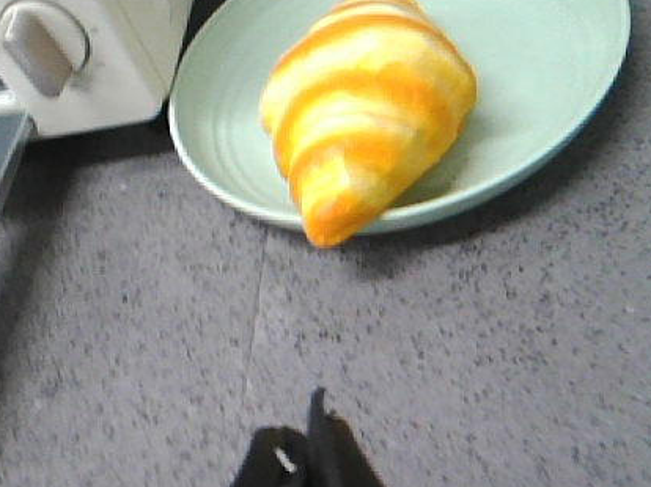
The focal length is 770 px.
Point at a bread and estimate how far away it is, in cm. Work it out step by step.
Location: (365, 102)
Edges: (282, 174), (444, 35)
Size in pixels = √((444 − 282)² + (174 − 35)²) = 213 px
Actual size ≈ 7.7 cm
Depth = focal length × actual size / size in pixels = 770 × 7.7 / 213 = 27.8 cm
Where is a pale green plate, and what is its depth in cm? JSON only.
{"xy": [530, 0], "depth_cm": 35.0}
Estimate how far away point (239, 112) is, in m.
0.37
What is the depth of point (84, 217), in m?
0.37
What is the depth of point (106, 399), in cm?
30.2
